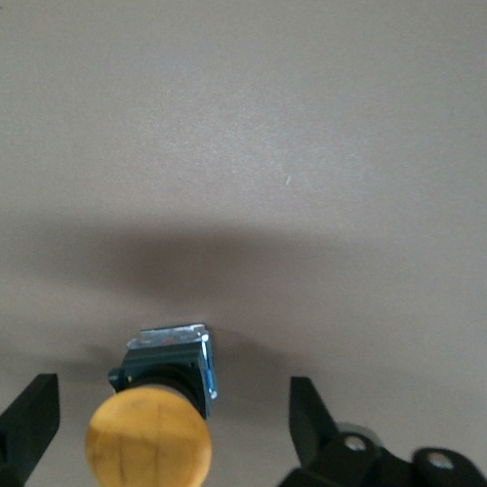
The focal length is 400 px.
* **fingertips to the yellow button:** 0.048 meters
